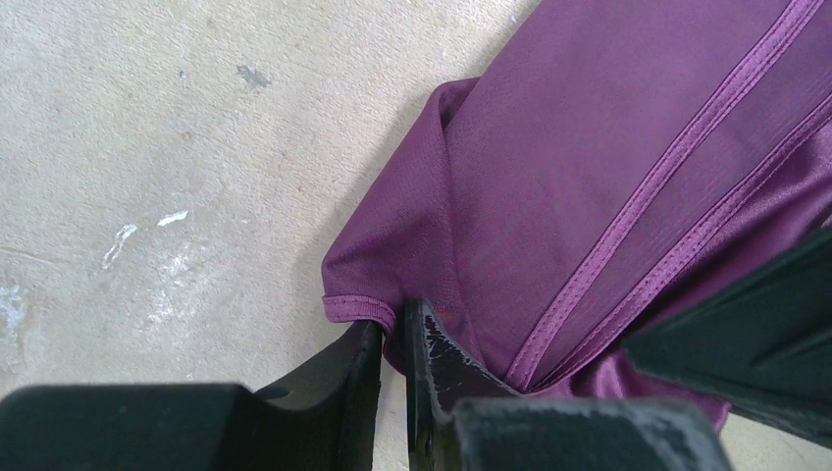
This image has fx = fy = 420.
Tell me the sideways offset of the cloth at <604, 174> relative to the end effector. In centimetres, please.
right 7.5 centimetres
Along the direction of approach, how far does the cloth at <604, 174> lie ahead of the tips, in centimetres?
4.1 centimetres
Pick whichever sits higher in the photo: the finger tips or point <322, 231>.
point <322, 231>
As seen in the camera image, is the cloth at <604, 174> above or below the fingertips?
above
